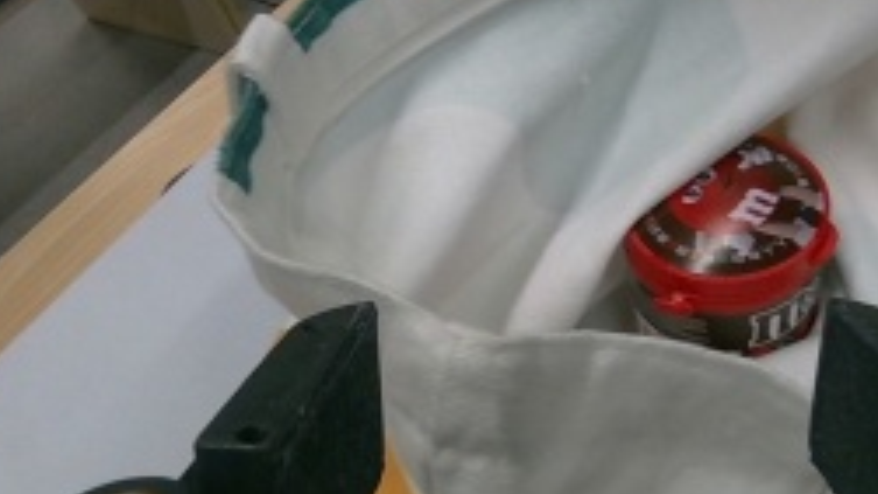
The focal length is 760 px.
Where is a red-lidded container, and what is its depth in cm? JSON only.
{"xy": [732, 243], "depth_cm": 22.6}
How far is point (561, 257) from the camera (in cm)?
25.9
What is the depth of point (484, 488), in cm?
14.9
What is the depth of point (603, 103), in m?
0.259
